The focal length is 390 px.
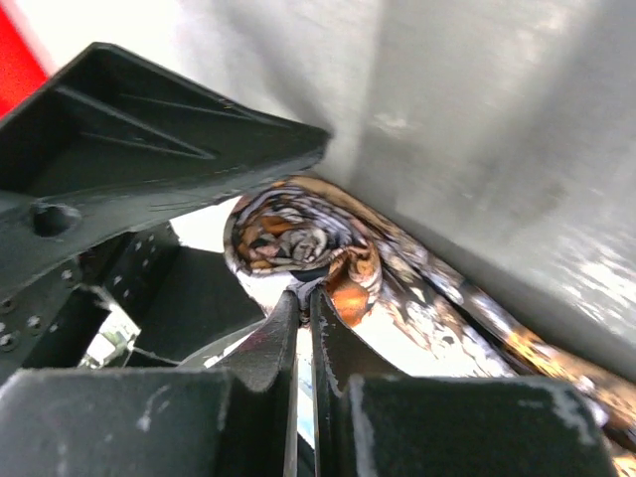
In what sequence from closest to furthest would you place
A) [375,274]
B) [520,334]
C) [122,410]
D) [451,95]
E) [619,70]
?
[122,410] → [619,70] → [451,95] → [520,334] → [375,274]

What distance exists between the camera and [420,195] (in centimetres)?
11.6

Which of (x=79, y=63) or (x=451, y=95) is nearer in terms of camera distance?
(x=451, y=95)

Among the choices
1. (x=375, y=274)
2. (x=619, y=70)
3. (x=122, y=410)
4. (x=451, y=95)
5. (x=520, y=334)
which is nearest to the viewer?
(x=122, y=410)

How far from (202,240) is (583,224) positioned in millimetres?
311

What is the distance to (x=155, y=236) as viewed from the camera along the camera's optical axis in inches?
7.35

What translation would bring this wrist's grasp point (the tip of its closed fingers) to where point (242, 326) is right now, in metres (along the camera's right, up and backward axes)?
(-0.031, -0.019, -0.029)

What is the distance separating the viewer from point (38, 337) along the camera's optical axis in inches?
5.19

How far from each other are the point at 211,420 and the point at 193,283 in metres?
0.17

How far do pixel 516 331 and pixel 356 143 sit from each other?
73 millimetres

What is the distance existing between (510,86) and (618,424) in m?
0.10

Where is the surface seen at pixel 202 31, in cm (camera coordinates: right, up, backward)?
(-4.4, 8.0, -14.6)

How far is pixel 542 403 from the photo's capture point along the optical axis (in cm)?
3.3

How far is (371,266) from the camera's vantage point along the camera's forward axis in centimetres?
14.2

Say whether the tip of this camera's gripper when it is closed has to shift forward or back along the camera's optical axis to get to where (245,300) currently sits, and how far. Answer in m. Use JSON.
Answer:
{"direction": "forward", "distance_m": 0.037}

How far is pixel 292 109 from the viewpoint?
0.446 feet

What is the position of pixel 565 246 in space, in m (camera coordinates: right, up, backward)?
(0.058, -0.001, -0.090)

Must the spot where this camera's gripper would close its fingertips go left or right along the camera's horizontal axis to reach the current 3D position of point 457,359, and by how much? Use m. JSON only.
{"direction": "right", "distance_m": 0.052}

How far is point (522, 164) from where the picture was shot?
0.281ft

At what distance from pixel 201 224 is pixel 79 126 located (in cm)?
20.9

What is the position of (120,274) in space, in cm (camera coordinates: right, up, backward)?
(-8.4, -1.4, -16.4)

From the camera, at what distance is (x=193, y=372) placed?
0.04m

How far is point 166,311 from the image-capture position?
18.6 centimetres

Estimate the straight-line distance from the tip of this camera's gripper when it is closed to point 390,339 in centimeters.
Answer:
5.5

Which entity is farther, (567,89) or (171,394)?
(567,89)

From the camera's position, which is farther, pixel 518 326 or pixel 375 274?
pixel 375 274
